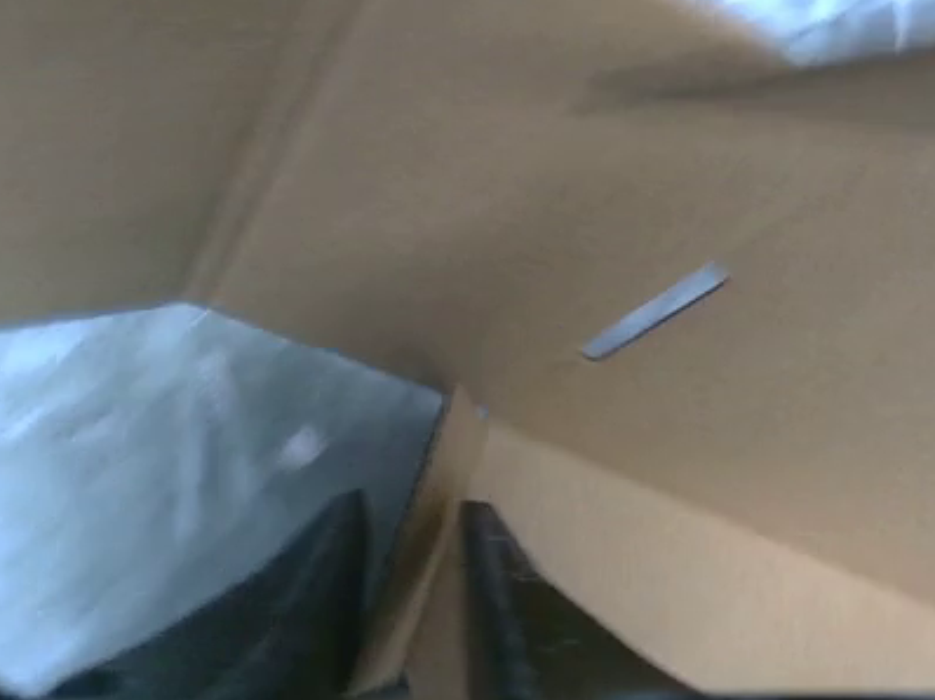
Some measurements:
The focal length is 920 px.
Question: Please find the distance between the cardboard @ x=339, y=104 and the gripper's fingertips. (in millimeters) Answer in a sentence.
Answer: The gap from the gripper tips to the cardboard is around 67 mm.

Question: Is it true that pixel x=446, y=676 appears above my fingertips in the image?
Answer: No.

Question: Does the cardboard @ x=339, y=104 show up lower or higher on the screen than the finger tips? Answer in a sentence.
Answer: The cardboard @ x=339, y=104 is higher in the picture.

